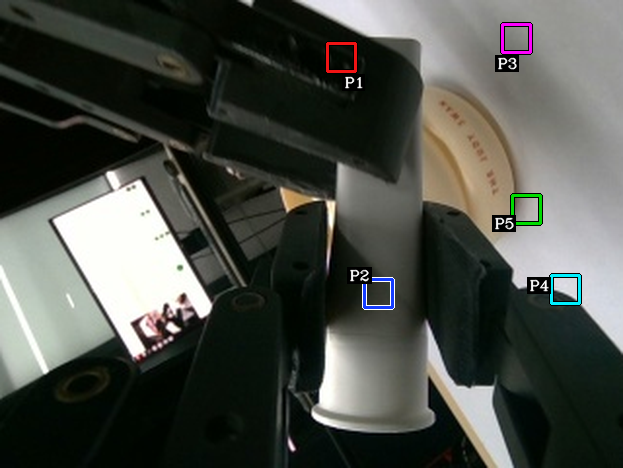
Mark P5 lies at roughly 0.216 m from the camera.
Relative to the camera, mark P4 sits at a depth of 0.218 m.
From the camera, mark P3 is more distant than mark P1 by 0.093 m.
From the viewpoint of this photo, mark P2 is 0.084 m away.
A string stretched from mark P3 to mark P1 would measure 0.134 m.
